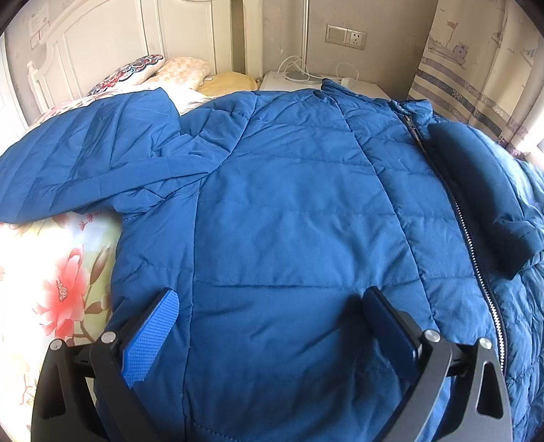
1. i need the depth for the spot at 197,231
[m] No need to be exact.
0.13 meters
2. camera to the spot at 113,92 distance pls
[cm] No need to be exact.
23 centimeters
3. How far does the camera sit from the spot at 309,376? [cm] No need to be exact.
8 centimeters
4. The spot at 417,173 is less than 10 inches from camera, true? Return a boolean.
True
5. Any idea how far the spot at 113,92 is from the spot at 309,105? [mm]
291 millimeters
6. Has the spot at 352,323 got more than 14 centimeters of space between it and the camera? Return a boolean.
False
